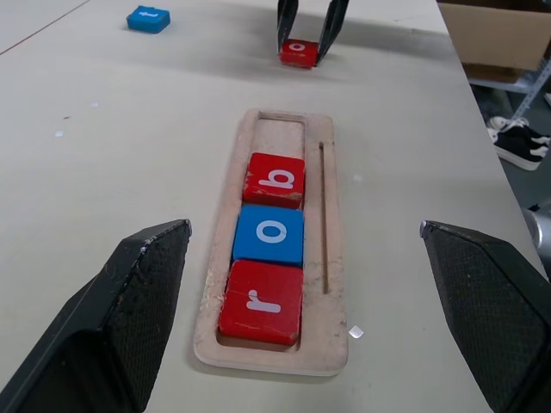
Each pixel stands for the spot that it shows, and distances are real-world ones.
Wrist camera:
The direct distance between the spot at [265, 64] and the spot at [370, 102] works out to 0.10m.
The camera depth at the spot at [370, 102] is 0.27m.
The camera is separated from the spot at [398, 149] by 0.23m.
Along the camera's viewing axis, the spot at [281, 306] is 0.14m out.
The distance between the lens and the spot at [467, 270] is 0.08m.
